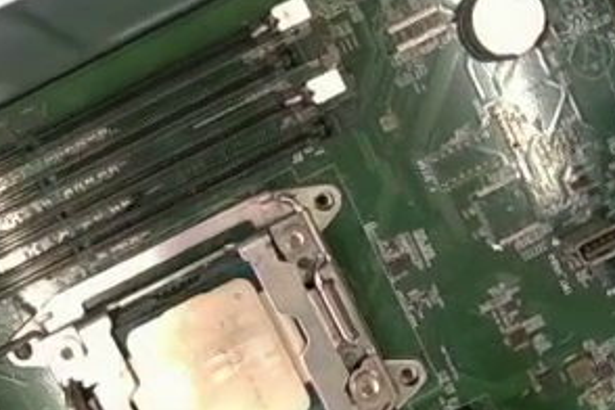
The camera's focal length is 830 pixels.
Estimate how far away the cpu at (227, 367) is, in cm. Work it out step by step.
Physical size ≈ 4.6 cm
Opposite edges: (136, 408), (285, 342)
Apparent size = √((285 − 136)² + (408 − 342)²) = 163 px
Depth = focal length × physical size ÷ apparent size = 830 × 4.6 ÷ 163 = 23.4 cm
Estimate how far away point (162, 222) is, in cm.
23.3
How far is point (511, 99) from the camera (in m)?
0.23
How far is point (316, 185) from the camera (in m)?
0.23
